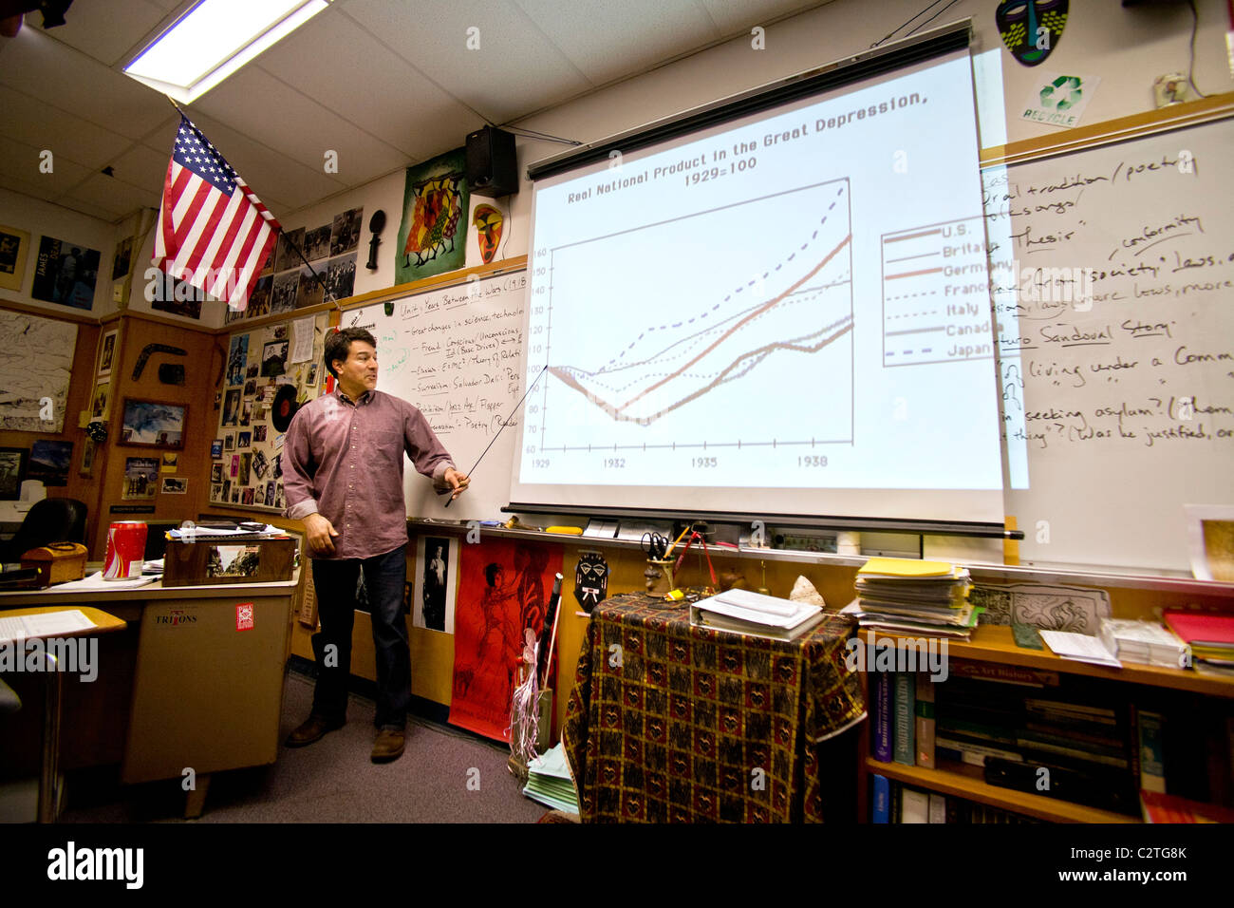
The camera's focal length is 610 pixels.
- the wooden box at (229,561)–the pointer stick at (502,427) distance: 120 cm
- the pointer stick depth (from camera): 287 cm
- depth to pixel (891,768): 166 cm
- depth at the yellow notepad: 168 cm
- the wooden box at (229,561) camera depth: 219 cm
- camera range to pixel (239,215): 307 cm
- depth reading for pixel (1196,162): 171 cm
